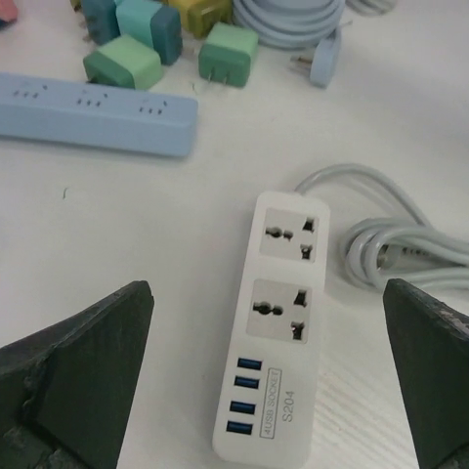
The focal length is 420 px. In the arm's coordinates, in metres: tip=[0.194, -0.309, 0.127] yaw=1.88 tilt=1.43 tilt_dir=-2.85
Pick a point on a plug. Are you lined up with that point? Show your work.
Plug: pixel (228, 53)
Where the gripper would land, going straight down: (251, 355)
Offset right in the image ≈ -0.024 m
Offset up in the image ≈ 0.240 m
Image right, in the arm's axes = (cos(yaw), sin(yaw)) = (cos(1.88), sin(1.88)) = (-0.304, 0.953)
Image up, in the arm's axes = (-sin(yaw), cos(yaw)) = (-0.953, -0.304)
Move = offset right × image right + offset up × image up = -0.024 × (-0.304, 0.953) + 0.240 × (-0.953, -0.304) = (-0.221, -0.096) m
Goal = tip + move = (0.194, -0.309) + (-0.221, -0.096) = (-0.027, -0.405) m
Length of the move = √((-0.221)² + (-0.096)²) = 0.241 m
Lined up (within 0.02 m)? 0.241 ≥ 0.02, so no
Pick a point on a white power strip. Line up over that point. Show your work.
White power strip: pixel (262, 435)
Where the gripper would land, going straight down: (251, 355)
Offset right in the image ≈ 0.006 m
Offset up in the image ≈ -0.039 m
Image right, in the arm's axes = (cos(yaw), sin(yaw)) = (cos(1.88), sin(1.88)) = (-0.304, 0.953)
Image up, in the arm's axes = (-sin(yaw), cos(yaw)) = (-0.953, -0.304)
Move = offset right × image right + offset up × image up = 0.006 × (-0.304, 0.953) + (-0.039) × (-0.953, -0.304) = (0.035, 0.018) m
Goal = tip + move = (0.194, -0.309) + (0.035, 0.018) = (0.229, -0.291) m
Length of the move = √(0.035² + 0.018²) = 0.039 m
Lined up to begin with (within 0.02 m)? 0.039 ≥ 0.02, so no
